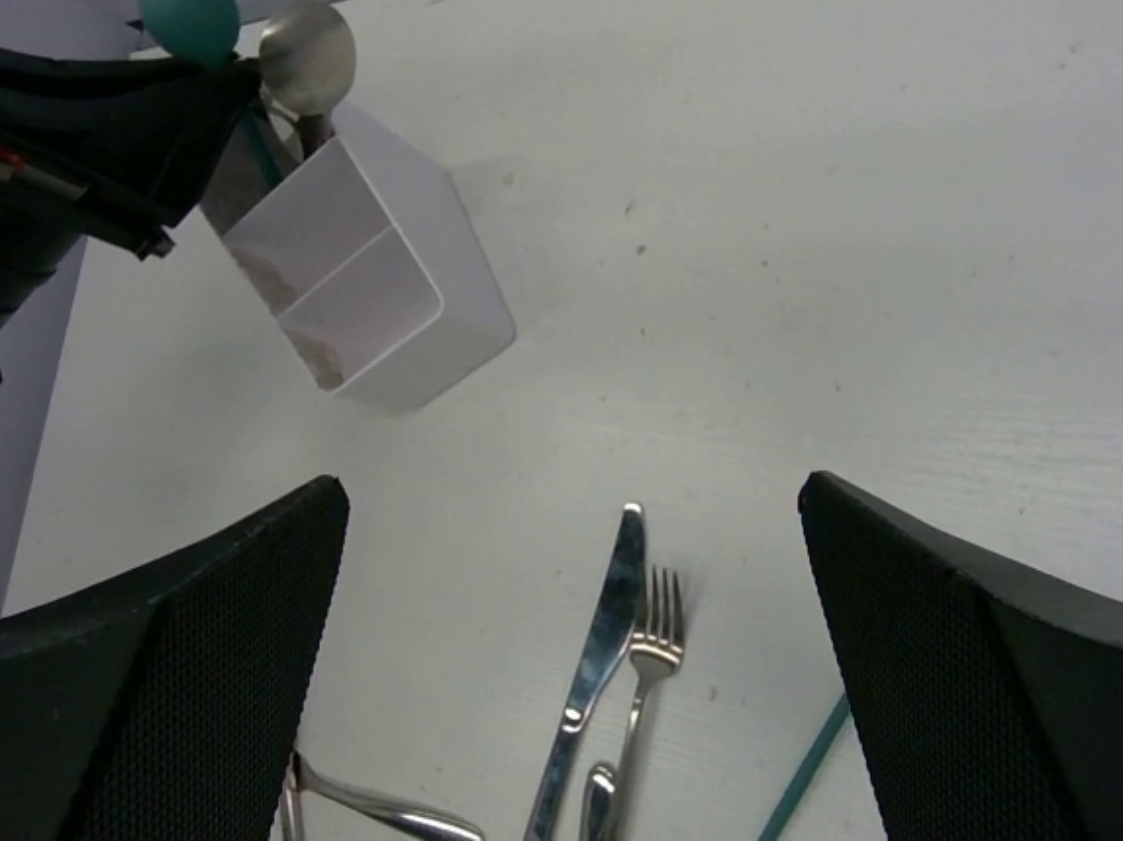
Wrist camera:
Operator: will need to grip one of the white containers, how wide is it
(A) 34 millimetres
(B) 270 millimetres
(C) 68 millimetres
(D) 136 millimetres
Robot: D
Operator: Where along the depth axis is the silver knife, counting from the camera?
(A) 175 millimetres
(B) 393 millimetres
(C) 263 millimetres
Robot: B
Operator: Between the teal spoon and the white containers, which is further from where the shot was taken?
(A) the white containers
(B) the teal spoon
Robot: A
